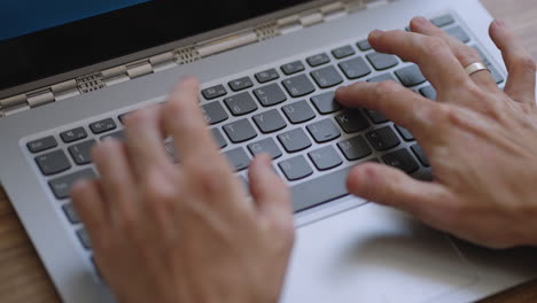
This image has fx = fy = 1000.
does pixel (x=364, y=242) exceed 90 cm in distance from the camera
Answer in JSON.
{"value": false}
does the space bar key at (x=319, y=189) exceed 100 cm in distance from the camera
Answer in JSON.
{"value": false}
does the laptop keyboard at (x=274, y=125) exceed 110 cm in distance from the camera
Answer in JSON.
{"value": false}
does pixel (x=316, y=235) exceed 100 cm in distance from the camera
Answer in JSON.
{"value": false}
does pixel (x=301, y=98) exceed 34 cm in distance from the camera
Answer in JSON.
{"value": true}
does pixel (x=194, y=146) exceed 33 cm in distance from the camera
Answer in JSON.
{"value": true}
